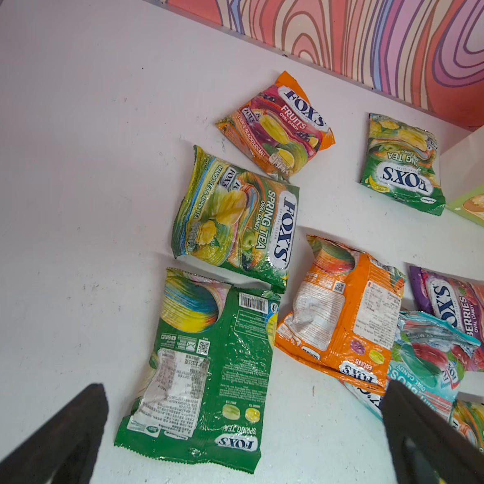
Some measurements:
Input: Is the separation between the green packet at pixel (x=205, y=368) and the tool tip below 7 cm?
Output: No.
